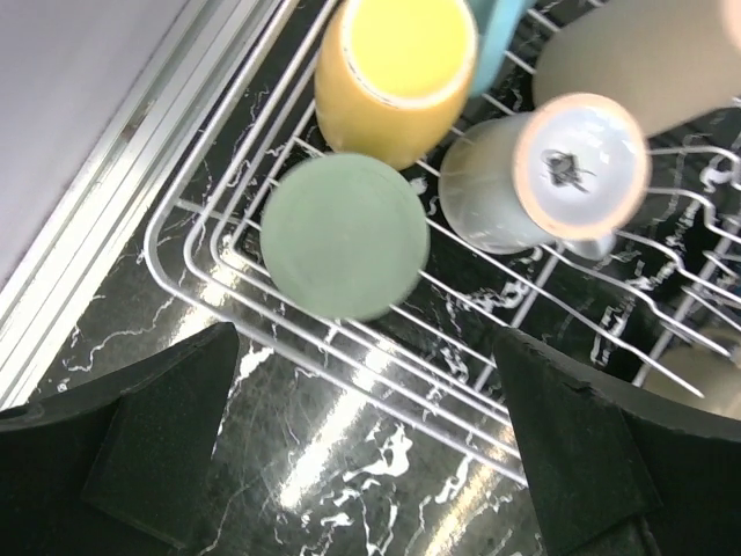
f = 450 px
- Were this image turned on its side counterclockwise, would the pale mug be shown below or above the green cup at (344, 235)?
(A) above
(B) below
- A
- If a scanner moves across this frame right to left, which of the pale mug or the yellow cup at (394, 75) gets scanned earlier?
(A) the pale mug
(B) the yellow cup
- A
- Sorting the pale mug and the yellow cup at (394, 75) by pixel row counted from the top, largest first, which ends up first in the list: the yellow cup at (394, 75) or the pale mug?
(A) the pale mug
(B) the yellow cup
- A
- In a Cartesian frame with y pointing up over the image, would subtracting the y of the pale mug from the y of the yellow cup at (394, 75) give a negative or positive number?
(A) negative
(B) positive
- B
